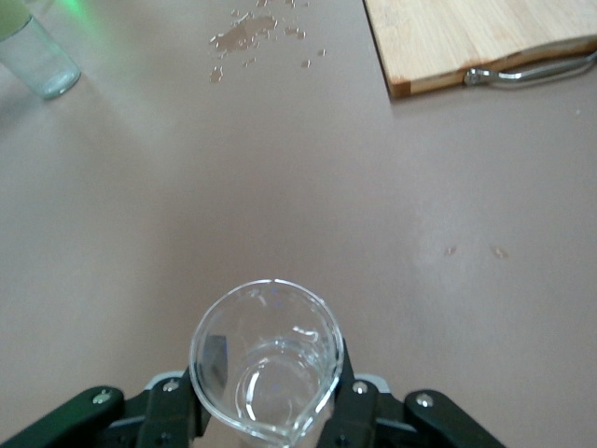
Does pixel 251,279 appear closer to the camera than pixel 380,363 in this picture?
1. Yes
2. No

2

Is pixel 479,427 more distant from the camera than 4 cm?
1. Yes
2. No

1

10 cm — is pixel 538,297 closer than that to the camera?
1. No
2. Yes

1

